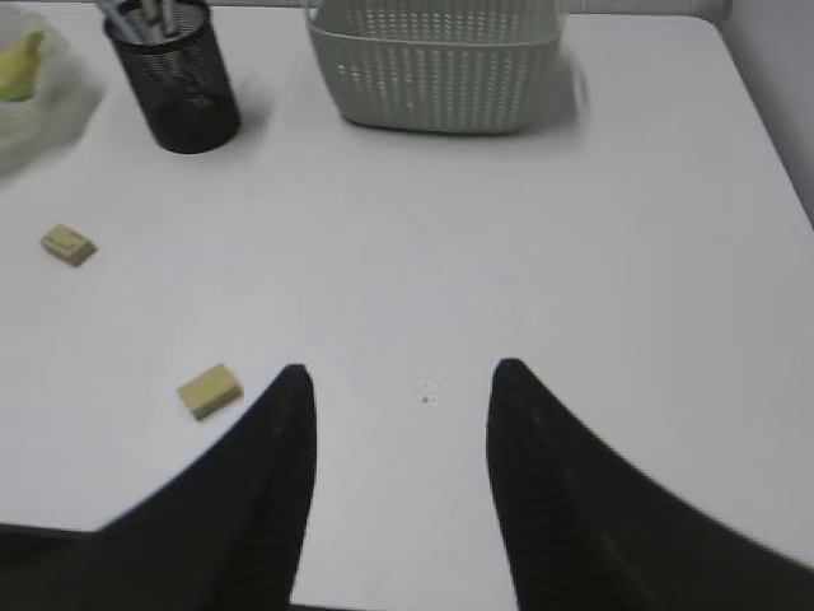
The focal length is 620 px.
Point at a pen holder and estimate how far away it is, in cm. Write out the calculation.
Location: (179, 79)
Edge pixels: (133, 91), (224, 66)
Size in the image = sqrt((224 - 133)^2 + (91 - 66)^2) = 94 px
True size: about 6.9 cm
Depth = focal length * true size / size in the image = 620 * 6.9 / 94 = 45.5 cm
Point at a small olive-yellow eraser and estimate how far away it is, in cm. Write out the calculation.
Location: (216, 387)
Edge pixels: (201, 376), (220, 407)
Size in the image = sqrt((220 - 201)^2 + (407 - 376)^2) = 36 px
True size: about 2.1 cm
Depth = focal length * true size / size in the image = 620 * 2.1 / 36 = 36.2 cm
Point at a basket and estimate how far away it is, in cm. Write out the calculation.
Location: (453, 66)
Edge pixels: (321, 66), (551, 66)
Size in the image = 551 - 321 = 230 px
True size: about 17.2 cm
Depth = focal length * true size / size in the image = 620 * 17.2 / 230 = 46.4 cm
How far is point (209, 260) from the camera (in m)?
0.43
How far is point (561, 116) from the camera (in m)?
0.52
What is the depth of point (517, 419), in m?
0.10
